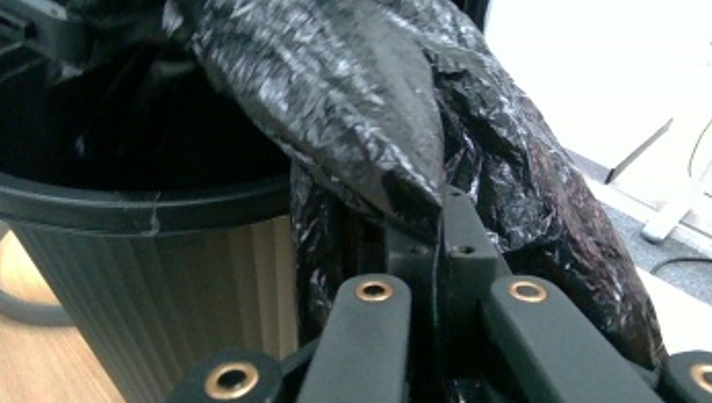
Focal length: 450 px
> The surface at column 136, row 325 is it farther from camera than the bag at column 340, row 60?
Yes.
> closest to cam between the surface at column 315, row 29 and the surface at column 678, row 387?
The surface at column 678, row 387.
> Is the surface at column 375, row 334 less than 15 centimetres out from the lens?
Yes.
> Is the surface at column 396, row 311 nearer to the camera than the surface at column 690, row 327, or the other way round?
The surface at column 396, row 311.
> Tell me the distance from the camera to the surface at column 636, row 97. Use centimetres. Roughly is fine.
181 centimetres.
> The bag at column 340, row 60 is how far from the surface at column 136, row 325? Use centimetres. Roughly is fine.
18 centimetres.
